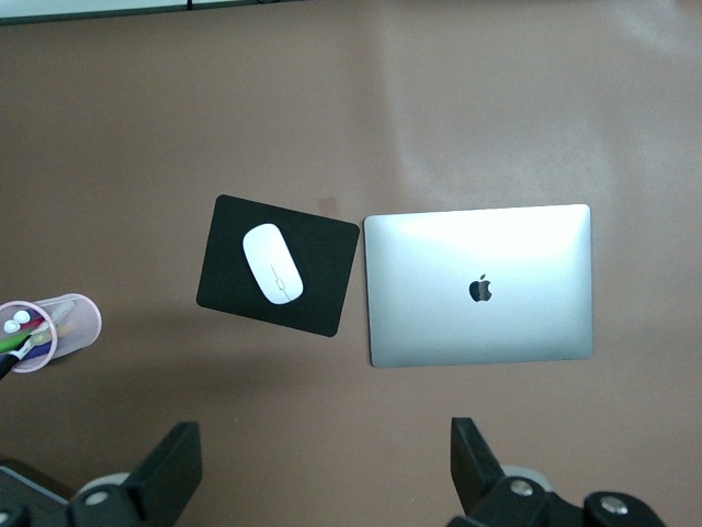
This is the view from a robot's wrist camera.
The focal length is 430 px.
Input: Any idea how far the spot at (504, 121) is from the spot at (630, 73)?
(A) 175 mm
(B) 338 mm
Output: A
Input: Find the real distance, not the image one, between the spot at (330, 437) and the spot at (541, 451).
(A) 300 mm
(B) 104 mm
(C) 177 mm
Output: A
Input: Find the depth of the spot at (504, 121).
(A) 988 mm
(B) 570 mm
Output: B
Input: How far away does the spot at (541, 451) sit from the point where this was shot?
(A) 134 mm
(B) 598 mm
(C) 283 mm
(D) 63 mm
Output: B
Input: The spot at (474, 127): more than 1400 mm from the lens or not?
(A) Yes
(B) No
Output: B
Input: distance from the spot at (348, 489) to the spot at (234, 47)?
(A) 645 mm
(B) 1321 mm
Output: A
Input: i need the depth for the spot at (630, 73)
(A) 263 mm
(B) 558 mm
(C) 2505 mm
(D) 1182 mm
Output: B
